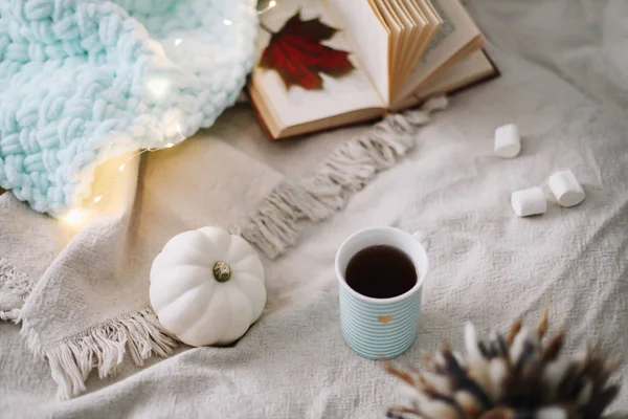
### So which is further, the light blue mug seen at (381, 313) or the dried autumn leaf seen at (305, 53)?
the dried autumn leaf

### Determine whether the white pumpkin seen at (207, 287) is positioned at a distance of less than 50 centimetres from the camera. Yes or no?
no

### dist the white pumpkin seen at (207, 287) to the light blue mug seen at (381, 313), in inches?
about 6.1 inches

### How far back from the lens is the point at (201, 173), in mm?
about 991 millimetres

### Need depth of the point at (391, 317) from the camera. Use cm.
about 81.3 centimetres

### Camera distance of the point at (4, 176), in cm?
about 93.0 centimetres

